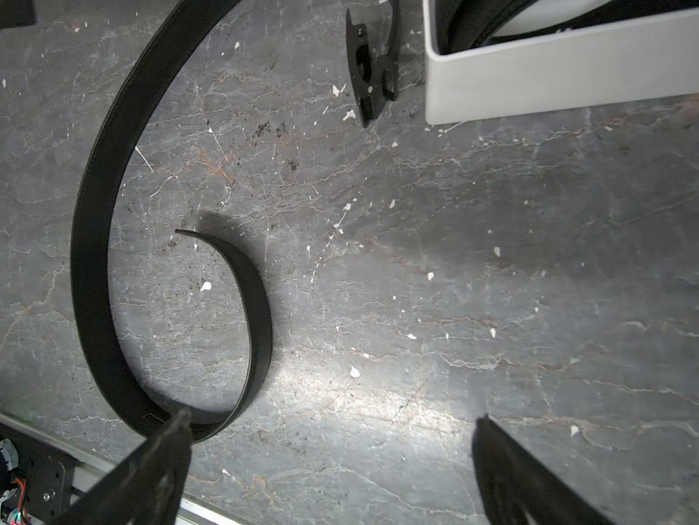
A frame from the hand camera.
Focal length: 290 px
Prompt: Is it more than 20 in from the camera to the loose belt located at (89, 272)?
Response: no

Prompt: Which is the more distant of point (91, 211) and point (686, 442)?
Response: point (91, 211)

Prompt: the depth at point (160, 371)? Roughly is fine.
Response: 11 in

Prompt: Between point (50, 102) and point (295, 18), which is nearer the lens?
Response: point (295, 18)

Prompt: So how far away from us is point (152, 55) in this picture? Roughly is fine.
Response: 11 in

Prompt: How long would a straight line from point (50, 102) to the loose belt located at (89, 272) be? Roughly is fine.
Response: 8 in

